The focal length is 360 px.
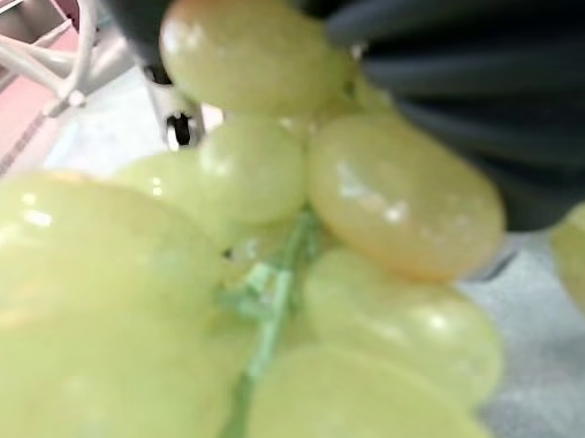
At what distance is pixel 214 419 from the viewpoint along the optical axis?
62 mm

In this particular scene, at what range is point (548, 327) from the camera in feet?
0.43

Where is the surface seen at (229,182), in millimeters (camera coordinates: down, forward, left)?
(-9, 88, 15)

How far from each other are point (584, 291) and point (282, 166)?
8.5 cm

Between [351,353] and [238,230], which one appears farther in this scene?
[238,230]

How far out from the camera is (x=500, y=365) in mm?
80

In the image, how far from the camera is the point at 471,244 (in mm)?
70

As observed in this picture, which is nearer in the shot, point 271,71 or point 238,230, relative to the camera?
point 271,71

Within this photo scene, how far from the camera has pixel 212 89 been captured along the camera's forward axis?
2.99 inches

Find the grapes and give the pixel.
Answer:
(275, 281)

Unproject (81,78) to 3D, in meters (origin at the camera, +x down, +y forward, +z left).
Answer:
(-0.140, 0.355, 0.210)

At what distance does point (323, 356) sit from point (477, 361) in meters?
0.03

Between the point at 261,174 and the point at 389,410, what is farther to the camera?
the point at 261,174

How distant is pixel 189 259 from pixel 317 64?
45 millimetres

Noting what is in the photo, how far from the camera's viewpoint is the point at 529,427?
0.12 metres

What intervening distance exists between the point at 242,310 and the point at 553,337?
112 mm

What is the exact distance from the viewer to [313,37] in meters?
0.07

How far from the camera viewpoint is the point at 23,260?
0.174 feet
